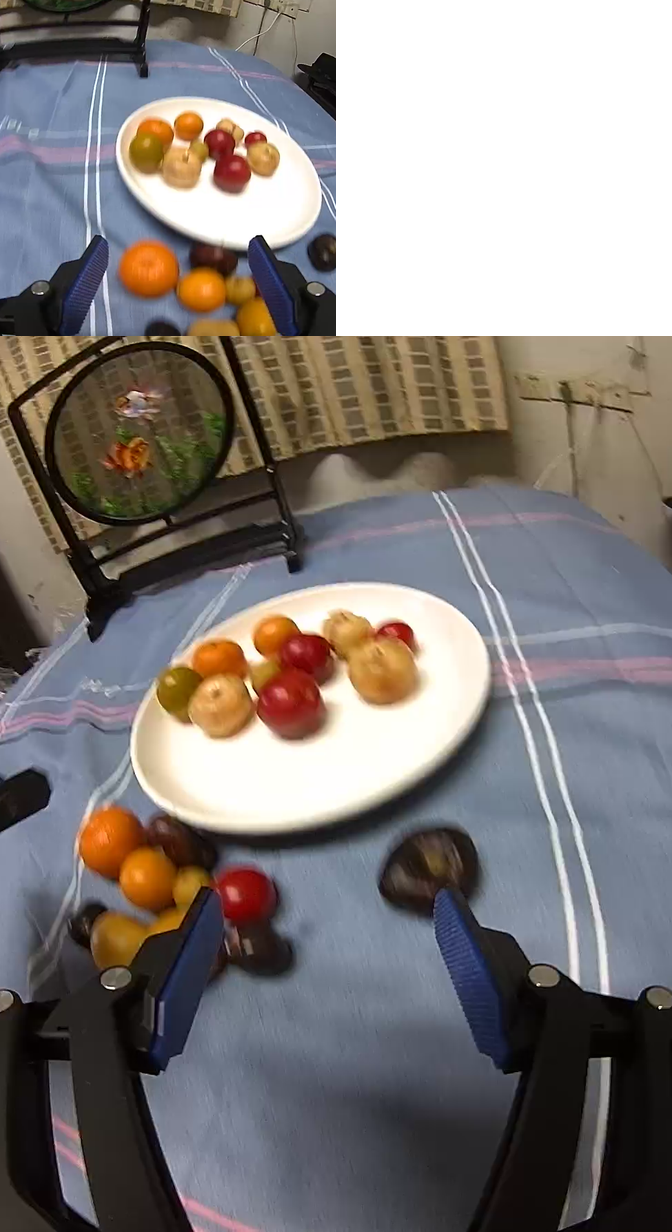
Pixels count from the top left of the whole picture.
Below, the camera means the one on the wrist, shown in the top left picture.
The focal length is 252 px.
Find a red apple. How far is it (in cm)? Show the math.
Pixel: (232, 172)
Edges: (226, 191), (238, 155)
Size in the image = sqrt((238 - 226)^2 + (191 - 155)^2) = 38 px
Physical size: about 4.2 cm
Distance from the camera = focal length * physical size / size in the image = 252 * 4.2 / 38 = 27.9 cm
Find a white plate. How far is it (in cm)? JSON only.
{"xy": [280, 216], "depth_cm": 27.0}
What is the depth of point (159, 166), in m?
0.270
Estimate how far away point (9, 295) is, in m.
0.152
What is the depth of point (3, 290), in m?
0.154
